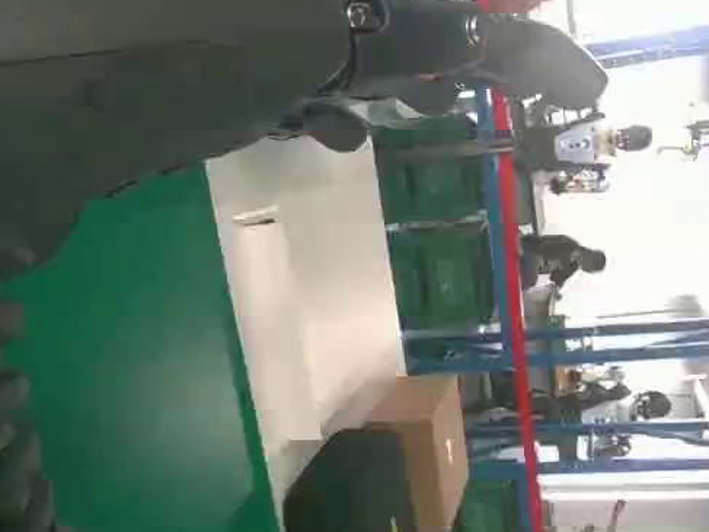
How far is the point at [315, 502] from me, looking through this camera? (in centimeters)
~70.9 centimeters
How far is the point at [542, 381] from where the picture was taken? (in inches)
~126.7 inches
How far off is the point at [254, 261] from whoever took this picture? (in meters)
~0.730 meters
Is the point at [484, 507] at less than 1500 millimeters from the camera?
no
